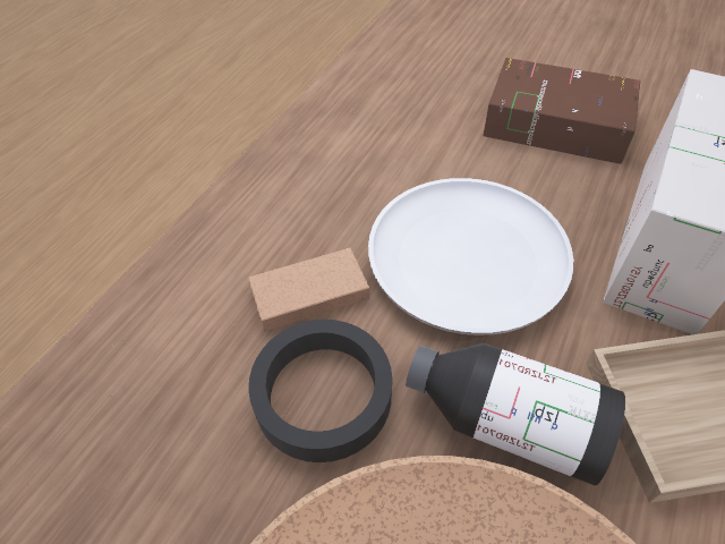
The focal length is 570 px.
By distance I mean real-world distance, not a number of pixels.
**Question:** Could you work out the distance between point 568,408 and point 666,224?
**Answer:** 144 millimeters

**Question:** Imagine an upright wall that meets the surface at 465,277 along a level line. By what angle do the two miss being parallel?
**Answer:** 90 degrees

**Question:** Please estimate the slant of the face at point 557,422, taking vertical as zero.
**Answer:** 59 degrees

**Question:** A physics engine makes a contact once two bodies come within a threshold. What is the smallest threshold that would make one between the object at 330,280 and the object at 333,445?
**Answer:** 18 millimeters

